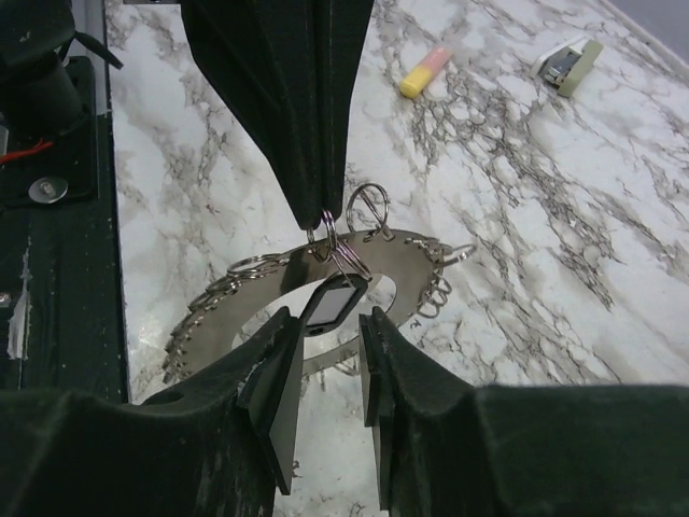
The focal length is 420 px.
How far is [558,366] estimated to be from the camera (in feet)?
1.051

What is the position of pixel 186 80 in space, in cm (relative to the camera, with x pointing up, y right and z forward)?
(19.6, -17.4, 45.3)

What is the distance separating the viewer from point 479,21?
22.78 inches

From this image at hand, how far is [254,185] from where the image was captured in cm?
38.5

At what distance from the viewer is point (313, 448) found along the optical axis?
0.274 m

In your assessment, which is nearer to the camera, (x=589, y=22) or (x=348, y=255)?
(x=348, y=255)

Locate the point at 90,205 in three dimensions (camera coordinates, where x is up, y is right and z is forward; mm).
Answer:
(48, -219, 356)

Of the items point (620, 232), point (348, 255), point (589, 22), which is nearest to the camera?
point (348, 255)

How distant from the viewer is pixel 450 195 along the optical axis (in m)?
0.402

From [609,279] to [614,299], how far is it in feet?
0.067

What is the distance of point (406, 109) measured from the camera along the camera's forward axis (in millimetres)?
462

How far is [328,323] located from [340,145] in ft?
0.258

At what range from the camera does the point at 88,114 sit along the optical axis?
0.401 metres

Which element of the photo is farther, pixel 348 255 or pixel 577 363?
pixel 577 363

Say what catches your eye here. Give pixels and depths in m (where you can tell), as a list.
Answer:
- keyring [415, 260]
- keys [192, 333]: 0.150 m

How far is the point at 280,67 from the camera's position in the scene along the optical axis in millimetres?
110

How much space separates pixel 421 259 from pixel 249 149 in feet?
0.950

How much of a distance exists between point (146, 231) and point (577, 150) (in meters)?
0.441
